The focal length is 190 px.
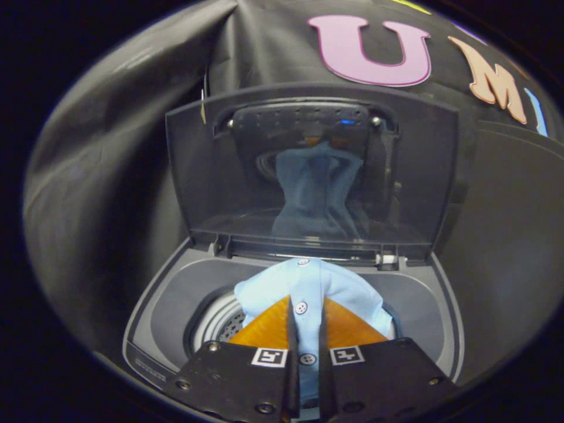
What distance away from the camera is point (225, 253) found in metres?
0.277

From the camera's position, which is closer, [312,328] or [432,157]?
[312,328]

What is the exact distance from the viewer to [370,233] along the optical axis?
245 millimetres

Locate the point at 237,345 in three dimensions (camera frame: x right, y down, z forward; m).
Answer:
(-0.023, 0.068, 0.065)

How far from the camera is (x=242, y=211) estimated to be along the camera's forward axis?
0.276 metres

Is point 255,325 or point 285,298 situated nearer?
point 255,325

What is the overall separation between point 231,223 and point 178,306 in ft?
0.564

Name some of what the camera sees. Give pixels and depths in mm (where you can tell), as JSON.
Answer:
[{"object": "light blue buttoned shirt", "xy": [311, 282]}, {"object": "grey top-loading washing machine", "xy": [164, 311], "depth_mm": 195}]

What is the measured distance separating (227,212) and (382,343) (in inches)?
10.46

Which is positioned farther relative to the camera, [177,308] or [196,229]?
[196,229]

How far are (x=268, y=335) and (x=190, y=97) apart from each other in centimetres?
49.9

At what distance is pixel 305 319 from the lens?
101 mm

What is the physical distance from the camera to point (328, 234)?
0.854 feet

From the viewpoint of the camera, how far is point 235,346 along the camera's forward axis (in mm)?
64

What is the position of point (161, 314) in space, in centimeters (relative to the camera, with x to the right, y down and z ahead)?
(-17.5, 15.7, 18.9)

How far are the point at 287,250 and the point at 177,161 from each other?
0.224m

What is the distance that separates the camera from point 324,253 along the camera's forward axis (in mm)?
264

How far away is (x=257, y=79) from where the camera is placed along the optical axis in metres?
0.346
